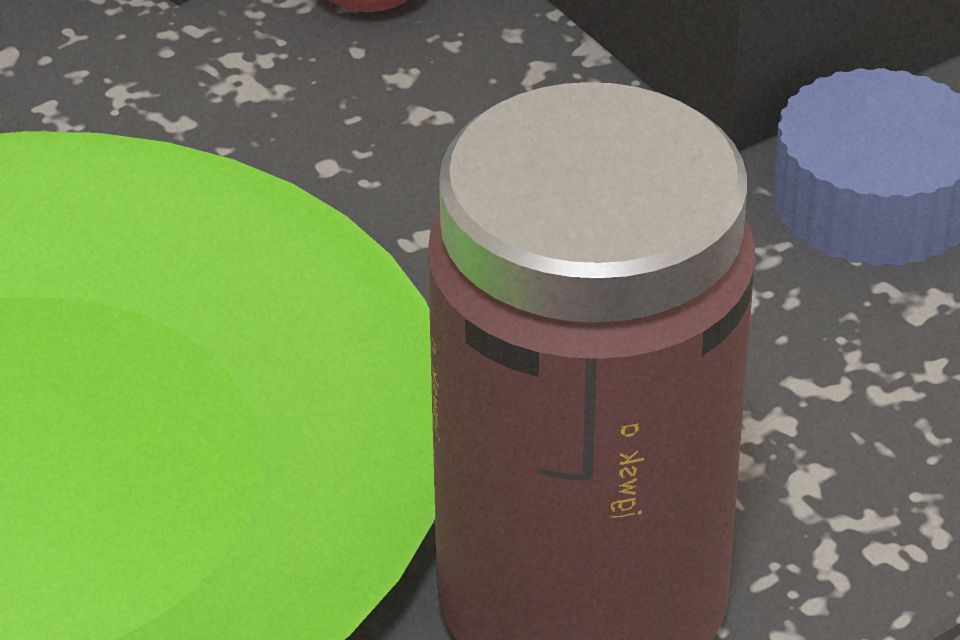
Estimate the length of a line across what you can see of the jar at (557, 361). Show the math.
Physical size ≈ 6.3 cm
Edge pixels: (431, 361), (746, 361)
Size in the image = 746 - 431 = 315 px
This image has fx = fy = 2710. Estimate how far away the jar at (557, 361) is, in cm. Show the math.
Distance = focal length × physical size / size in the image = 2710 × 6.3 / 315 = 54.2 cm
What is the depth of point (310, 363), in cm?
65.2
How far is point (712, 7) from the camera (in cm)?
70.5
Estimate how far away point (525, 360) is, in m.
0.52
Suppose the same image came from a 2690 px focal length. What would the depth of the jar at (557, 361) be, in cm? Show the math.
Distance = focal length × physical size / size in the image = 2690 × 6.3 / 315 = 53.8 cm
